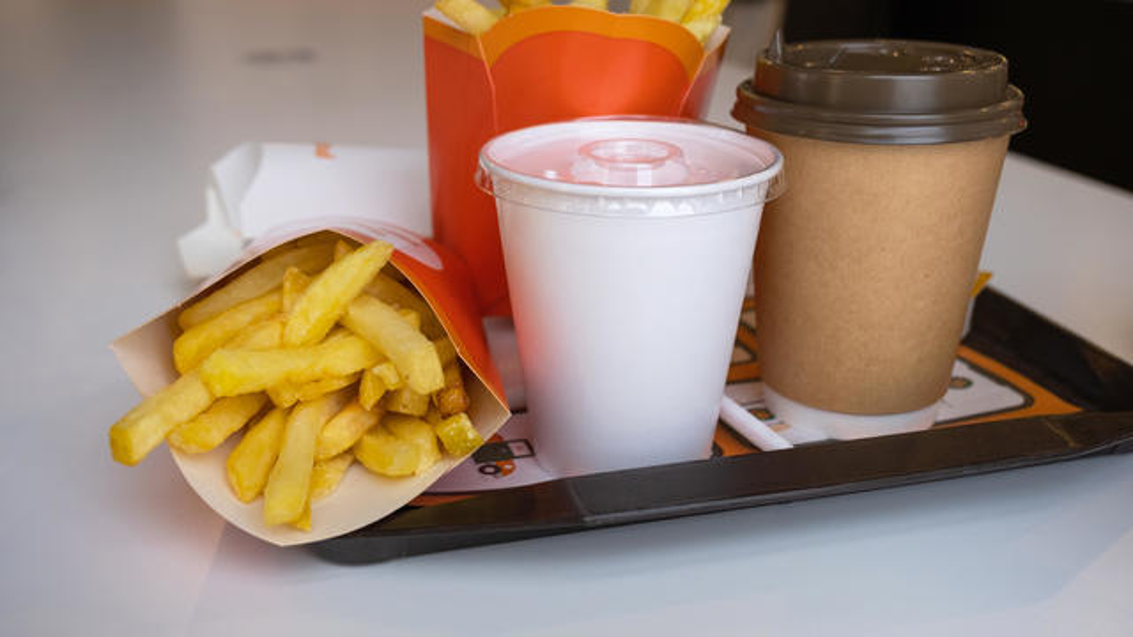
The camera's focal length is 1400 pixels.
1. How much jaw opening does the fast food carton seen at (358, 480) require? Give it in centimetres.
9.9 centimeters
2. What's your best estimate of how long the kraft paper coffee cup seen at (871, 222) is? Give it in centimetres.
12.7 centimeters
3. distance from the white plastic cup seen at (625, 278) to the fast food carton seen at (358, 480)? Give it in centimetres.
9.6 centimeters
4. The white plastic cup seen at (625, 278) — real length? Give it in centimetres.
10.4 centimeters
5. wondering how long the brown plastic lid seen at (880, 91) is
Give it in centimetres.
8.6 centimeters
6. What is the Euclidean distance between the kraft paper coffee cup seen at (871, 222) and the brown plastic lid seen at (880, 91)? Give it in centimetres.
4.3 centimeters
